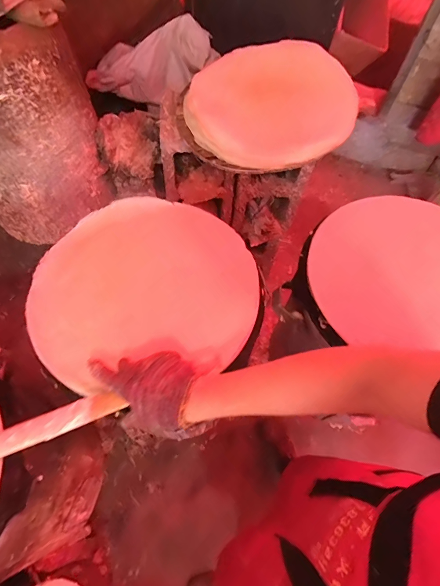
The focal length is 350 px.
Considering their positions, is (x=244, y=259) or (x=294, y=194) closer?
(x=244, y=259)

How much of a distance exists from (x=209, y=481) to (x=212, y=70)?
1207 millimetres

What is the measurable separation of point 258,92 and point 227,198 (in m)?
0.28

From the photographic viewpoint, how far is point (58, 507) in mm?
643

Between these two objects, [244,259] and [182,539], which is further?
[182,539]

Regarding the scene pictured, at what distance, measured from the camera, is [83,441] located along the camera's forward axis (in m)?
0.79

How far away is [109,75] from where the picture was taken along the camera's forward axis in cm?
118.7

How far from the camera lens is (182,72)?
1.21 m

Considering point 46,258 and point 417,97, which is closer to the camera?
point 46,258

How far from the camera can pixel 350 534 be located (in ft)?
1.20

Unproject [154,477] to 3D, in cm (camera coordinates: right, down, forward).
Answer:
(-21.5, 61.1, 116.0)

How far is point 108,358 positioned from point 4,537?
29.5 centimetres

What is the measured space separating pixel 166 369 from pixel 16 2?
0.66 m

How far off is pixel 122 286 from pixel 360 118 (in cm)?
160.8

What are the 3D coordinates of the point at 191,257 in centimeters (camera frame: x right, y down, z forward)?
(-5.2, -6.5, 63.6)

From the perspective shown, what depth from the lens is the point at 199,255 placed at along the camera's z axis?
0.64 metres

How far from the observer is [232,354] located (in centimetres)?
53.2

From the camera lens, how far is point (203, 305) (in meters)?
0.59

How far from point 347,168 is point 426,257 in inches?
52.31

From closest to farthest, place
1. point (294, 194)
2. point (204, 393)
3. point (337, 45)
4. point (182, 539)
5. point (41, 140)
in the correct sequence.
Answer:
point (204, 393) → point (41, 140) → point (294, 194) → point (182, 539) → point (337, 45)

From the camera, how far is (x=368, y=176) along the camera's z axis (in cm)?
178.5

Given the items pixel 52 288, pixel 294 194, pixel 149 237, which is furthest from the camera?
pixel 294 194

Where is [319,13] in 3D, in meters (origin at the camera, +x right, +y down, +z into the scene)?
(0.260, -0.736, 0.923)
